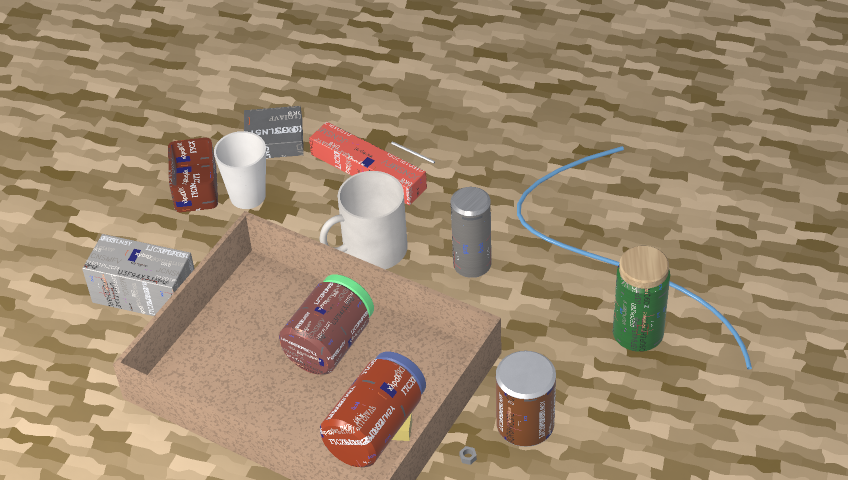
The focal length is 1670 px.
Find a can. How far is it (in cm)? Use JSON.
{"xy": [525, 398], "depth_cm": 202.9}
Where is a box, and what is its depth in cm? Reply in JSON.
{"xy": [365, 158], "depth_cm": 240.8}
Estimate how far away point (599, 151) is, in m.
2.450
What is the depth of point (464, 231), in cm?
222.5
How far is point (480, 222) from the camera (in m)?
2.214
